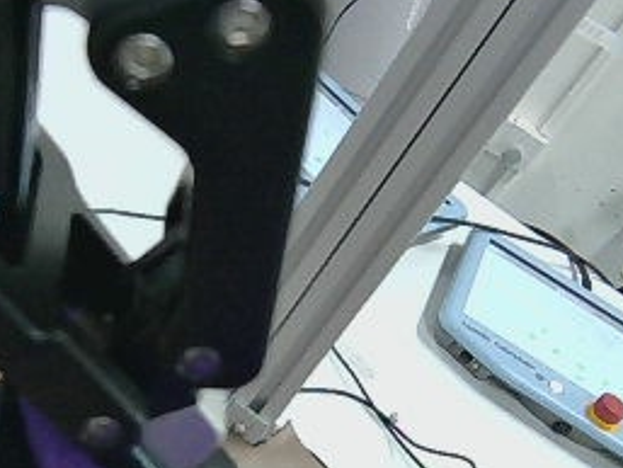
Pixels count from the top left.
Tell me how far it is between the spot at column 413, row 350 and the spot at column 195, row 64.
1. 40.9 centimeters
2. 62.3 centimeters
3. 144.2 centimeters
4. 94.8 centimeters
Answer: 4
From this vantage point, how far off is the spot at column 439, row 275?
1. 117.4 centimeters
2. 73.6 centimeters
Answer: 1
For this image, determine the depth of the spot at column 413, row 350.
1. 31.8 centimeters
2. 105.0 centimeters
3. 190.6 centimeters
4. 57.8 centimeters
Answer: 2
